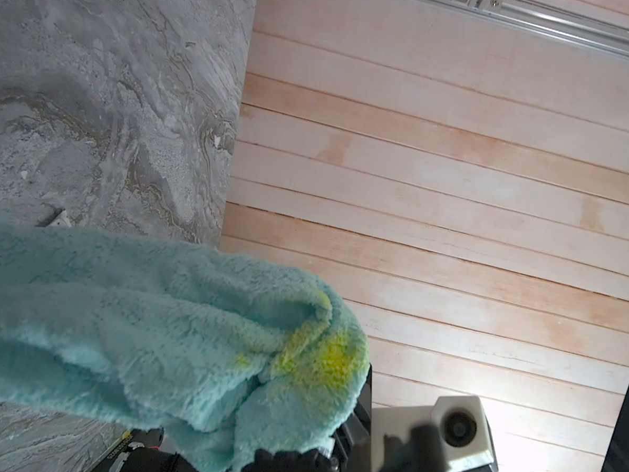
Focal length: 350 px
**Question:** Depth of the surface at [535, 445] from the viewer?
**Answer:** 719 mm

**Question:** Can you tell how far the surface at [108, 64] is from the camera?
**Answer:** 365 mm

**Question:** Let me know the depth of the surface at [552, 219].
**Answer:** 651 mm

**Question:** please estimate depth for the surface at [562, 62]
**Answer:** 603 mm

**Question:** Between the surface at [610, 405] and the surface at [395, 440], which is further from where the shot was taken?
**Answer:** the surface at [610, 405]

**Question:** Camera-to-surface at [339, 59] range?
**Answer:** 677 mm

